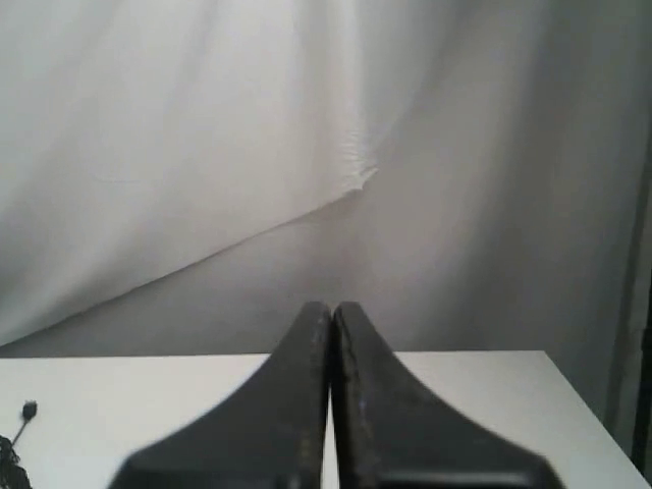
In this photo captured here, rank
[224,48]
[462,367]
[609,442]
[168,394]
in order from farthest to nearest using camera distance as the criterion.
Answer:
[224,48]
[462,367]
[168,394]
[609,442]

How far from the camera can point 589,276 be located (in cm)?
96.0

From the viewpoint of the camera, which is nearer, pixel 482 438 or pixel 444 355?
pixel 482 438

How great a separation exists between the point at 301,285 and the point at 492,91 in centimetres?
48.8

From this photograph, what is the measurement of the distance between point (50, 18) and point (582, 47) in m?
0.85

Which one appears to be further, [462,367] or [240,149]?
[240,149]

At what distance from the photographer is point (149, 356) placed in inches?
38.52

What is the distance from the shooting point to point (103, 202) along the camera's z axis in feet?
2.89

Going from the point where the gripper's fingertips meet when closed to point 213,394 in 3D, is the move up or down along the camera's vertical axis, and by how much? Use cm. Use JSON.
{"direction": "down", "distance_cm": 17.3}

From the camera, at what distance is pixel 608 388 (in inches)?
40.42

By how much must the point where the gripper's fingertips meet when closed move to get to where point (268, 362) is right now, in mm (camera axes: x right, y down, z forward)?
(-11, -10, -34)

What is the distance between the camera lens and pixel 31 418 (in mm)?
575

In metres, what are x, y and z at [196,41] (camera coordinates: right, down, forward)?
(-0.207, -0.295, 0.812)

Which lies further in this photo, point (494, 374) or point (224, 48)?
point (224, 48)

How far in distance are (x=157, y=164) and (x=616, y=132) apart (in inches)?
31.40

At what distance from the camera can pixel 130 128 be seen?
2.764ft

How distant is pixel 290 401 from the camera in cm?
7.2

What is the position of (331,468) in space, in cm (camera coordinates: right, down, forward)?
(0.6, 24.0, 49.8)

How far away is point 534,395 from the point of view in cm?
60.6

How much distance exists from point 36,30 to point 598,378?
3.873 ft

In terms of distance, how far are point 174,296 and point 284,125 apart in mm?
383

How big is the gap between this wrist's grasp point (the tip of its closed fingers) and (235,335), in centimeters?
88.9

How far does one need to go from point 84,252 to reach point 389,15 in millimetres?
670

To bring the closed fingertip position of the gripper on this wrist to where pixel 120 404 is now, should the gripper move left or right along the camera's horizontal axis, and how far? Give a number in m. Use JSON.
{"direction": "left", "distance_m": 0.243}

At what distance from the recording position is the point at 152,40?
2.627 ft

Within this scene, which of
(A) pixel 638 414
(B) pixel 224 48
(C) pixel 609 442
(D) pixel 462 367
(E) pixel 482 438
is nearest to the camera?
(E) pixel 482 438

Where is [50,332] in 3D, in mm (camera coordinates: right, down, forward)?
(-520, 204, 960)
